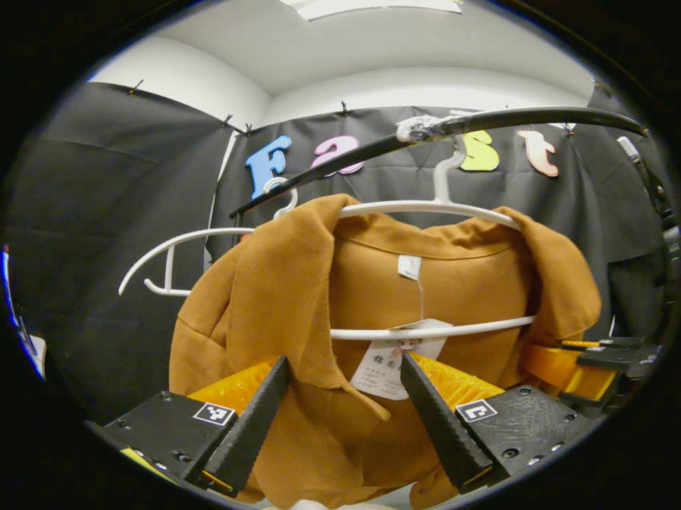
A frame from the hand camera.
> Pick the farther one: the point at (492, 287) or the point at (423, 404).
point at (492, 287)
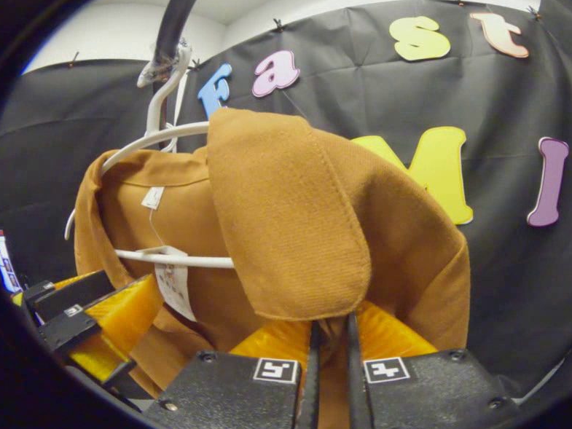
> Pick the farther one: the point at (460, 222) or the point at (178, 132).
point at (460, 222)
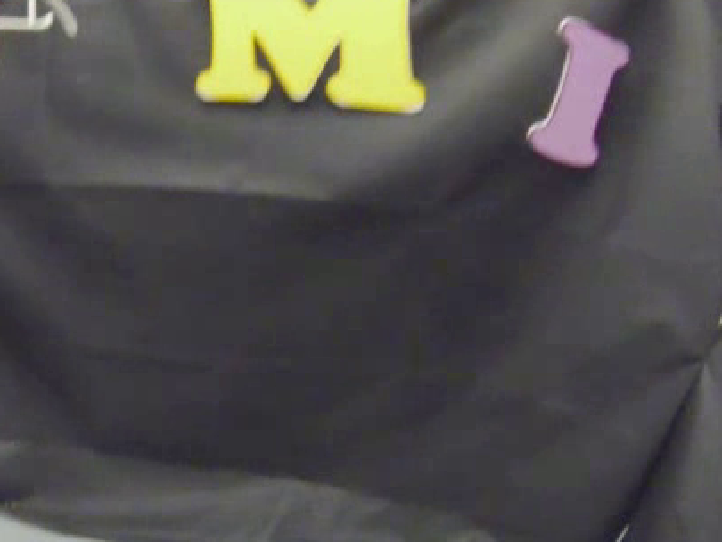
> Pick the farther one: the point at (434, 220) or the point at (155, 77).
point at (434, 220)
